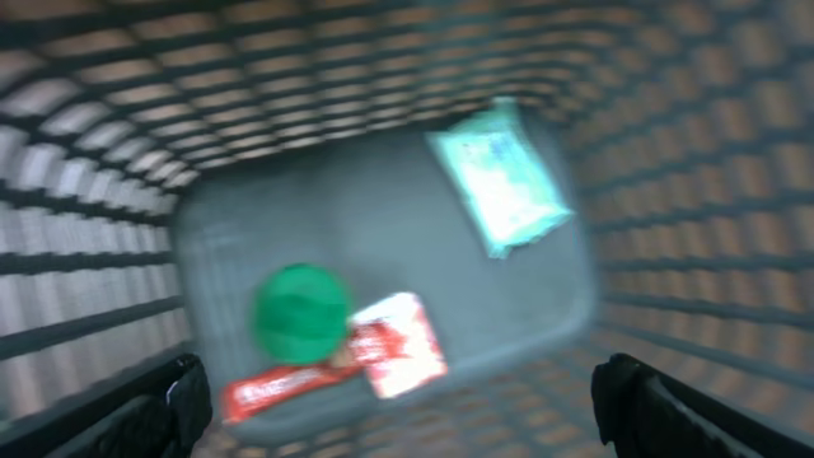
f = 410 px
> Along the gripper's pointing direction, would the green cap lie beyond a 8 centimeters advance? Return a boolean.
true
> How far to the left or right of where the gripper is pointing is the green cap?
6.8 centimeters left
